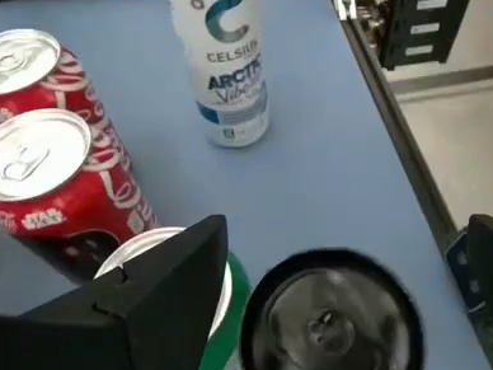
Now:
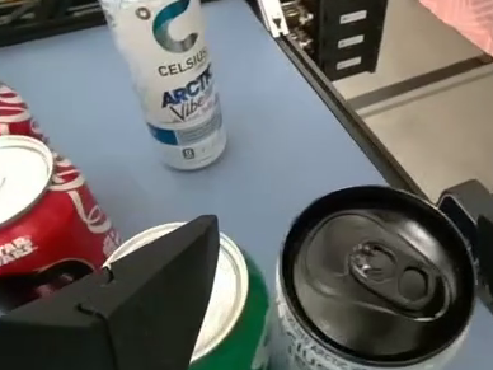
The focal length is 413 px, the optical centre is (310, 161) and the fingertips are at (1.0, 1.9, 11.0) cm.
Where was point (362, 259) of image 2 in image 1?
[319, 326]
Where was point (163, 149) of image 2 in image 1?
[207, 124]
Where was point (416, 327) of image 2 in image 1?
out of view
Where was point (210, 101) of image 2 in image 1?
[255, 88]
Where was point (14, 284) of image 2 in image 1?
[49, 241]
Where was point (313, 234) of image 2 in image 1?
[283, 288]
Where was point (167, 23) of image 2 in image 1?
[219, 14]
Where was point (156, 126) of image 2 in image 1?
[202, 104]
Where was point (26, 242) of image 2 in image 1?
[57, 213]
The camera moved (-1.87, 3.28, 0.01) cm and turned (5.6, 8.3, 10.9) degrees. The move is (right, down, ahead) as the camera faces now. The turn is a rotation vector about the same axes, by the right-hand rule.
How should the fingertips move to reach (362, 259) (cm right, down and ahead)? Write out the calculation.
Same point in image 1: (319, 326)
Lens distortion: small
Corrected for the turn = (319, 326) rotated by (-5.6, -8.3, -10.9) degrees = (295, 376)
Shift in y = 376 - 259 = 117 px
Pixels from centre = 376 - 161 = 215 px
Depth = (focal length * move down - pixels from centre * move ahead) / shift = (413 * 3.28 - 215 * 0.01) / 117 = (1354.64 - 2.15) / 117 = 1352.49 / 117 = 11.6 cm
Right of the camera = (x - centre x) * depth / focal length = (362 - 310) * 11.6 / 413 = 1.5 cm
Down from the camera = (y - centre y) * depth / focal length = (259 - 161) * 11.6 / 413 = 2.8 cm
From the fingertips = (right, down, depth) - fingertips = (1.5, 2.8, 11.6) - (1.0, 1.9, 11.0) = (0.5, 0.9, 0.6) cm
Is that point where the fingertips would close? yes
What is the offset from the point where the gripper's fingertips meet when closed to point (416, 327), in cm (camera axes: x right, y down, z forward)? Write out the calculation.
Same point in image 1: out of view, so can't triangulate
Estimated depth ~ 10.6 cm
Right of the camera = (x - centre x) * depth / focal length = (416 - 310) * 10.6 / 413 = 2.7 cm
Down from the camera = (y - centre y) * depth / focal length = (327 - 161) * 10.6 / 413 = 4.3 cm
From the fingertips = (right, down, depth) - fingertips = (2.7, 4.3, 10.6) - (1.0, 1.9, 11.0) = (1.7, 2.4, -0.4) cm
Is that point where the fingertips would close? no
